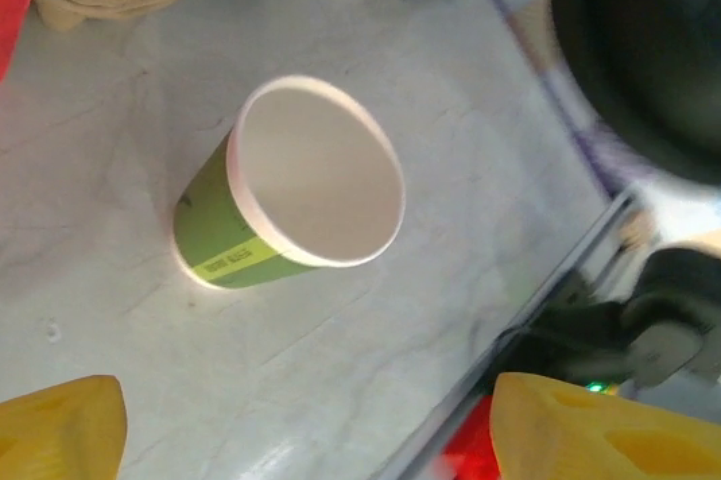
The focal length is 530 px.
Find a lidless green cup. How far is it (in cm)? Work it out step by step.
Position in the image: (299, 193)
Opposite edges: (181, 198), (396, 156)
Size in pixels = sqrt((396 - 181)^2 + (198 - 156)^2) = 219 px
Physical size: about 10.8 cm
Depth = focal length * physical size / size in pixels = 530 * 10.8 / 219 = 26.1 cm
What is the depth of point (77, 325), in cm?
25.2
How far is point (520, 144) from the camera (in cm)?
55.4
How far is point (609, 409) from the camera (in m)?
0.074
